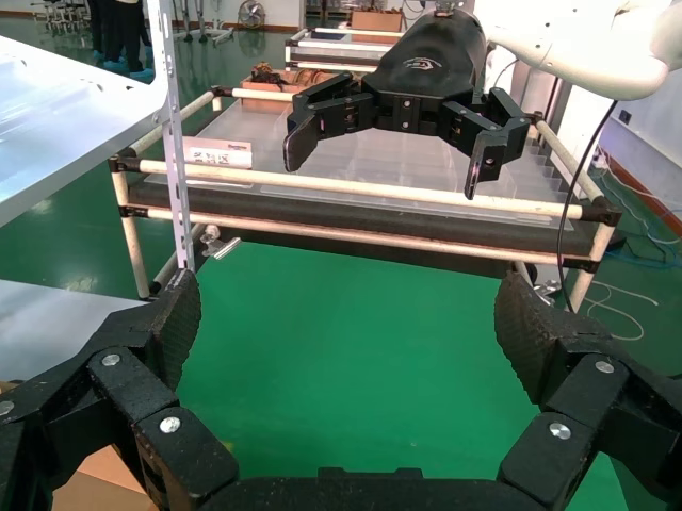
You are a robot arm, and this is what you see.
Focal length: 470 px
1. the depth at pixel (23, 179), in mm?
391 millimetres
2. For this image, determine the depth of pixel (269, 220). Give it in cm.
100.5 centimetres
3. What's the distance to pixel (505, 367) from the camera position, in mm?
627 millimetres
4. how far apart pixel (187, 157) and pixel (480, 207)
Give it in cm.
62.9 centimetres
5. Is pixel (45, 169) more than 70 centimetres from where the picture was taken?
no
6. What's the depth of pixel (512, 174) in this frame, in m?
1.187 metres
